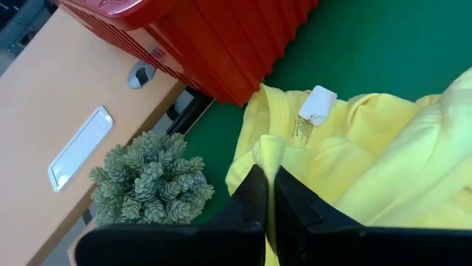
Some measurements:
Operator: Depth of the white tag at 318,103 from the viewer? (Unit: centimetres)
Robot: Around 29.9 centimetres.
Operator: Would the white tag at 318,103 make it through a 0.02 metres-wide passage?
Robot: Nope.
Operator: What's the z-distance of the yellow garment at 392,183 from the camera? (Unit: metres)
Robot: 0.204 metres, roughly.
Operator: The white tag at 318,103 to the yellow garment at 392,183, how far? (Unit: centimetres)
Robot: My estimate is 12.9 centimetres.
